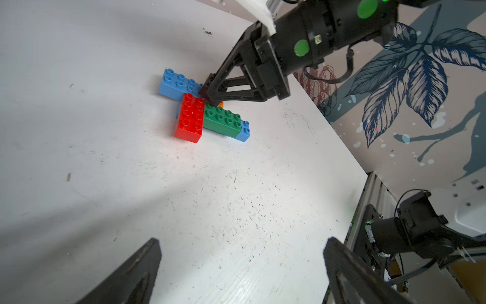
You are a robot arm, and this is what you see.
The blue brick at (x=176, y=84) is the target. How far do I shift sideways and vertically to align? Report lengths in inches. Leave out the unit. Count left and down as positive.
[3.7, -2.1]
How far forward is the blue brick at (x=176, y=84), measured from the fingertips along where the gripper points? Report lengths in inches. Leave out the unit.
7.6
